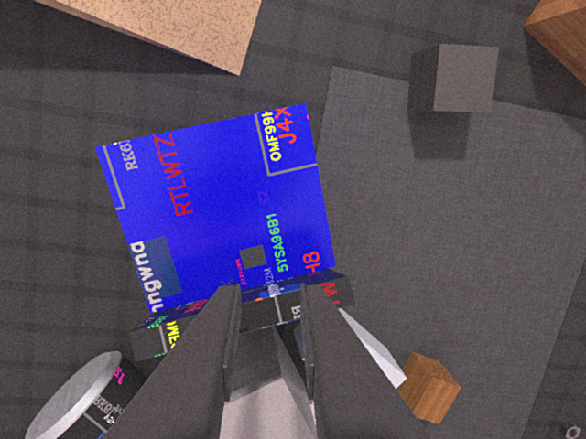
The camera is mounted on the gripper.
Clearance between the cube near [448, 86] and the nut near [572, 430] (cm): 29.0
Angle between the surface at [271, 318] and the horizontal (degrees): 17
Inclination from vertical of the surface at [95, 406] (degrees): 46
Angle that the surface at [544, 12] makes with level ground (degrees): 90
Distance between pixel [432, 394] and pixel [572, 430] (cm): 17.6
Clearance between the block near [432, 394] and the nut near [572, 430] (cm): 14.2
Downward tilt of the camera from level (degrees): 73
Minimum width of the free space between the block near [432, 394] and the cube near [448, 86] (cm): 17.6
